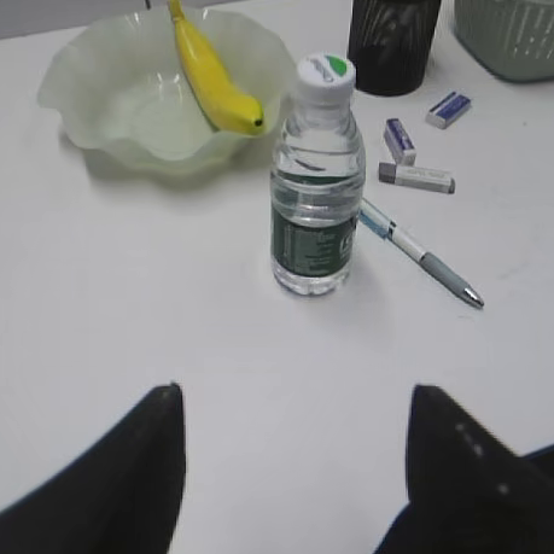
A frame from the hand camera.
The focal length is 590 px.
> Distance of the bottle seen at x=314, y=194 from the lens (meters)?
0.342 meters
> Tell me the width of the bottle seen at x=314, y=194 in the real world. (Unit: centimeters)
5.5 centimeters
